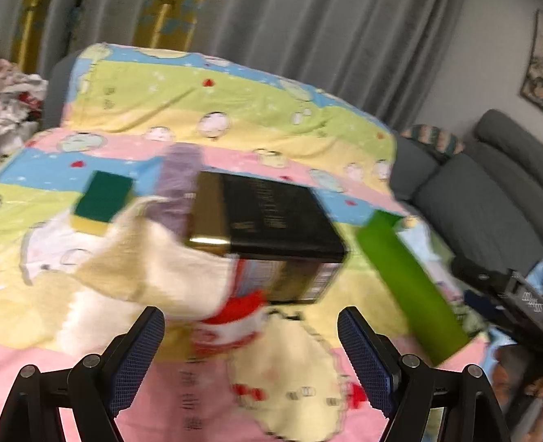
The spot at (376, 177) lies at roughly 78.4cm from the camera.
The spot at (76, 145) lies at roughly 36.2cm from the camera.
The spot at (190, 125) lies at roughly 54.8cm from the camera.
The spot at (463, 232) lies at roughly 70.6cm from the camera.
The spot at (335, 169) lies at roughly 71.0cm from the camera.
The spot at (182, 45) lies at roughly 76.7cm from the camera.
